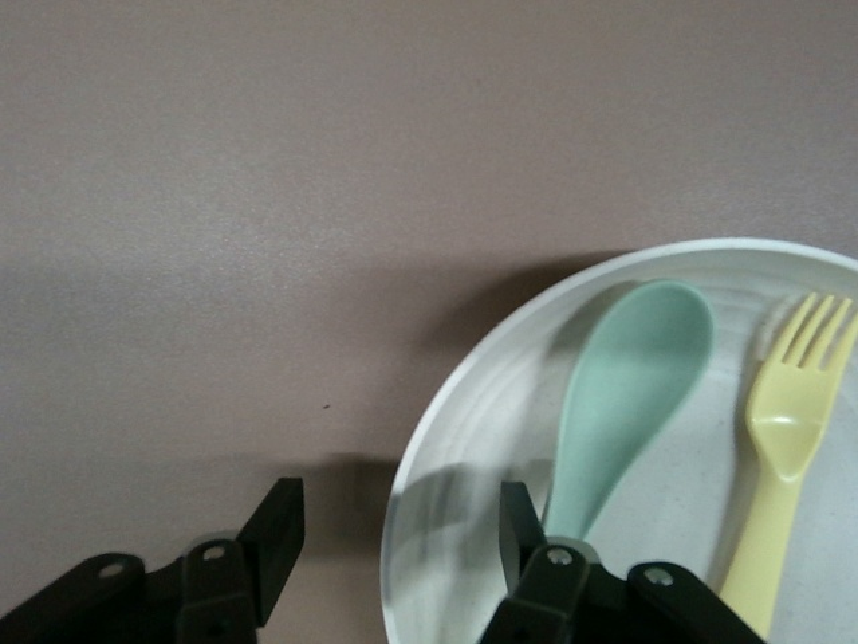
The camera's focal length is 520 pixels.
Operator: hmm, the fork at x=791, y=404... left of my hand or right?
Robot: right
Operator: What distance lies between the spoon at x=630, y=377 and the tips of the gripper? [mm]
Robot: 87
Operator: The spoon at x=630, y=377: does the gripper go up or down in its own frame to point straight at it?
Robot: up
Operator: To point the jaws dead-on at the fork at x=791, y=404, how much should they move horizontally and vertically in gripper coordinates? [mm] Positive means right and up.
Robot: 127, 37
